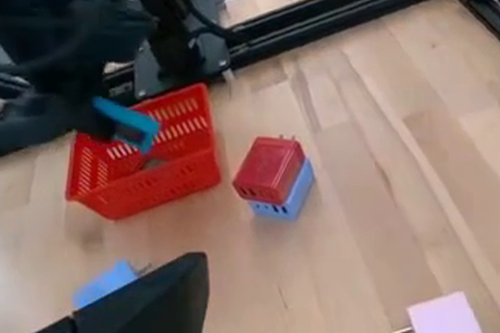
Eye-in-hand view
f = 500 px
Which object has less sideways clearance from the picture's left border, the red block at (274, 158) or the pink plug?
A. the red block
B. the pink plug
A.
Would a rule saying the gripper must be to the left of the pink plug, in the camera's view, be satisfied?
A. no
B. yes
B.
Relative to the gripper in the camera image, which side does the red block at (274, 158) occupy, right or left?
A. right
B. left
B.
